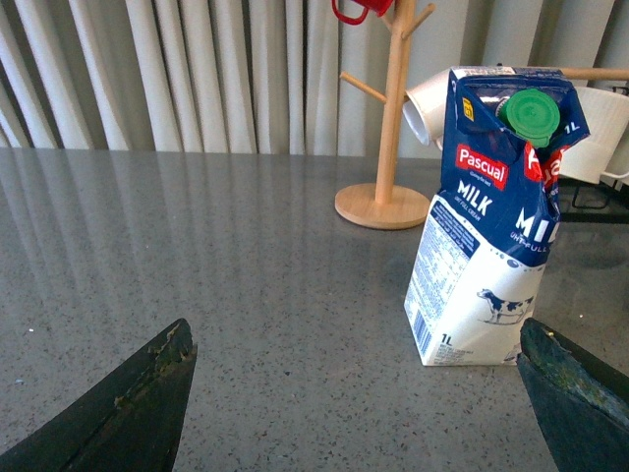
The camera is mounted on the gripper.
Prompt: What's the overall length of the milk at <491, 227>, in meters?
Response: 0.198

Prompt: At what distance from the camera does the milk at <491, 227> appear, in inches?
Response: 9.1

